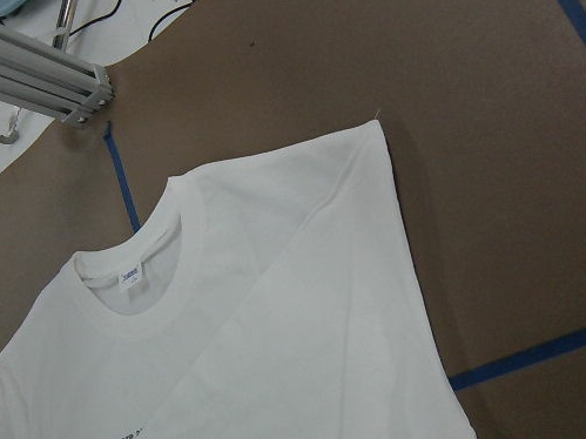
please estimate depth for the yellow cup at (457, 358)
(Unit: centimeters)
This image doesn't seem to have a yellow cup in it.
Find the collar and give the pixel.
(128, 278)
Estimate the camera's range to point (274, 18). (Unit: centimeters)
It's 47.8 cm away.
